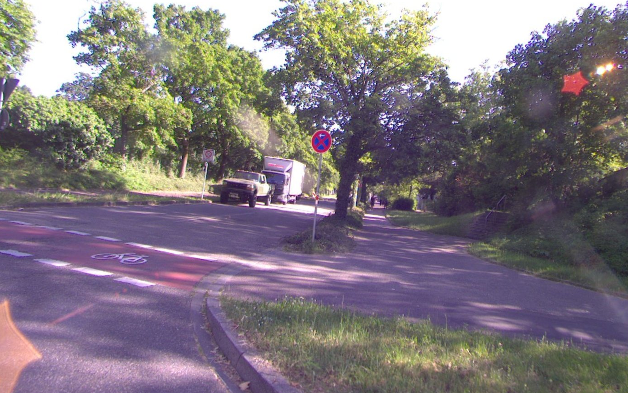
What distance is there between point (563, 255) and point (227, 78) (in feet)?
77.6

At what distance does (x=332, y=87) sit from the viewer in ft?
70.9

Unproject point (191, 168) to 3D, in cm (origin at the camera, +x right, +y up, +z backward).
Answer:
(-991, 228, -3799)

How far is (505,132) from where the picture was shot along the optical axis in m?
20.5

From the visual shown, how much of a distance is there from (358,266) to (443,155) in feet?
47.9

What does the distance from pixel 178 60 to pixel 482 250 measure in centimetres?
2101

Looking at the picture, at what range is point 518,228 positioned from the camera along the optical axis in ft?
68.6

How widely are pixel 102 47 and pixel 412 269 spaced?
78.0 ft

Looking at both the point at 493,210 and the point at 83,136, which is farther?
the point at 493,210

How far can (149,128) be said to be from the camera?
81.2 ft

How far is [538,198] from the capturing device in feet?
62.3

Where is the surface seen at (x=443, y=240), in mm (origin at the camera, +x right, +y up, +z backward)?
(5738, -1862, -19392)

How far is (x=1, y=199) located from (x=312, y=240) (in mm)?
8497

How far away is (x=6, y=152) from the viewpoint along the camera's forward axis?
20.2m

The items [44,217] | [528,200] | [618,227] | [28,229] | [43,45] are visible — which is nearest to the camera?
[28,229]

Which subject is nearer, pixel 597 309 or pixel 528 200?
pixel 597 309

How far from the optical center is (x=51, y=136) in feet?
69.7

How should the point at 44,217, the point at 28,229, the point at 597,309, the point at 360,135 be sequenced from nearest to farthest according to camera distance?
the point at 597,309, the point at 28,229, the point at 44,217, the point at 360,135

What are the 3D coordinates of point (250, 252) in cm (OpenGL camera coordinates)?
(-143, -123, -1049)

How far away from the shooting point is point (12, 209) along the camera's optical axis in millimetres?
12559

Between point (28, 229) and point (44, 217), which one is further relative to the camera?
point (44, 217)

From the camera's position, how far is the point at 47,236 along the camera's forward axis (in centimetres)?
884

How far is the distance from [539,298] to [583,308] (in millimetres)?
771
